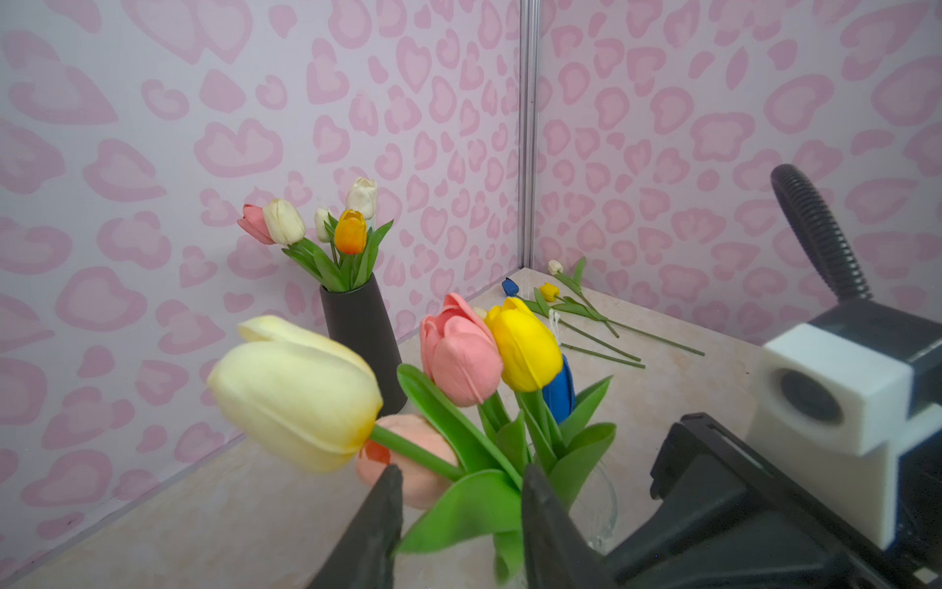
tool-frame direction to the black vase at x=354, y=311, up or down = Down
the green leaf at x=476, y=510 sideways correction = Right 0.8 cm
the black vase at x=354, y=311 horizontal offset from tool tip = Left 12.7 cm
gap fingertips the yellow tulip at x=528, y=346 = 7.7 cm
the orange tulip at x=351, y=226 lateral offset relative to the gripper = Left 10.2 cm
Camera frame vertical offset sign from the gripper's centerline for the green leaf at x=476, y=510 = Down
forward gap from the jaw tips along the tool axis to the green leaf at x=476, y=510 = 1.6 cm
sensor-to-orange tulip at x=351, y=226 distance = 32.5 cm
